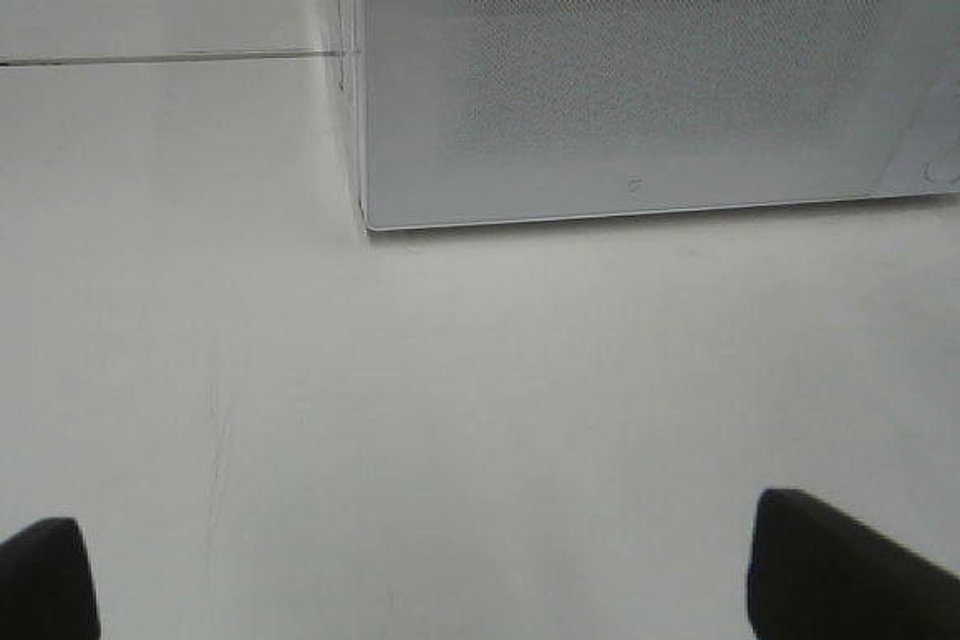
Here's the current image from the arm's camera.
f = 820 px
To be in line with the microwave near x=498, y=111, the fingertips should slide 1.9 inches right.
